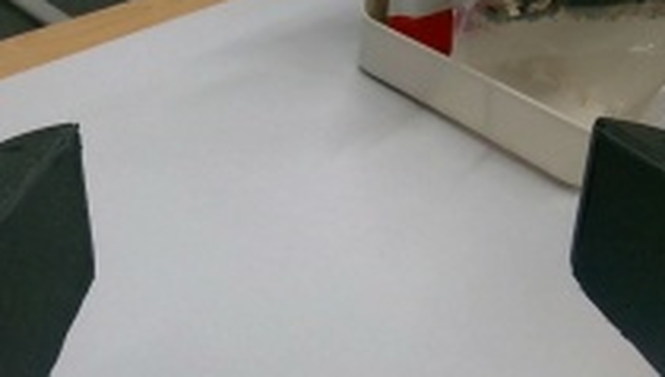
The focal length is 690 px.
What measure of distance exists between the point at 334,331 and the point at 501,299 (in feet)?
0.347

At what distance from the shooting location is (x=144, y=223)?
38.6 centimetres

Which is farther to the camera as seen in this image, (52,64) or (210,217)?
(52,64)

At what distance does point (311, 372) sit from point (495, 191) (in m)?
0.210

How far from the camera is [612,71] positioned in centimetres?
54.0

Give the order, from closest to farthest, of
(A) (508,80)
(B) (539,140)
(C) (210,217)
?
(C) (210,217), (B) (539,140), (A) (508,80)

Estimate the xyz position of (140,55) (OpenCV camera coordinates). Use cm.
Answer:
(-15.0, -10.3, 52.9)

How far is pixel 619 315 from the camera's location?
4.10 inches

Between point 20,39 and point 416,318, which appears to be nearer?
point 416,318

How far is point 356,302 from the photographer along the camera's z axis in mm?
373

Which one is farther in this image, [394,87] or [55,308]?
[394,87]

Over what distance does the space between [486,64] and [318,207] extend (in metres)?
0.183

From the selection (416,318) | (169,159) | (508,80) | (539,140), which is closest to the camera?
(416,318)

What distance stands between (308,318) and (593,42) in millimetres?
307

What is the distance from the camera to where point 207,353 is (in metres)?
0.327

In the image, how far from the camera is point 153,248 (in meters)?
0.372

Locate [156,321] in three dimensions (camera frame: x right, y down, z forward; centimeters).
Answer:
(-8.7, 6.6, 33.5)

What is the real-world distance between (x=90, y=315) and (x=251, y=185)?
0.139 m

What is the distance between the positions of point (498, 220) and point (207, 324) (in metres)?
0.210

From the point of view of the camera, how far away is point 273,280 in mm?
373

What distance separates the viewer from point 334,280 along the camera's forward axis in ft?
1.254

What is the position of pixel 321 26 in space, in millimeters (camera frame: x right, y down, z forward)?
(-11, -147, 629)

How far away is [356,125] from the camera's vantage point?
0.512 meters
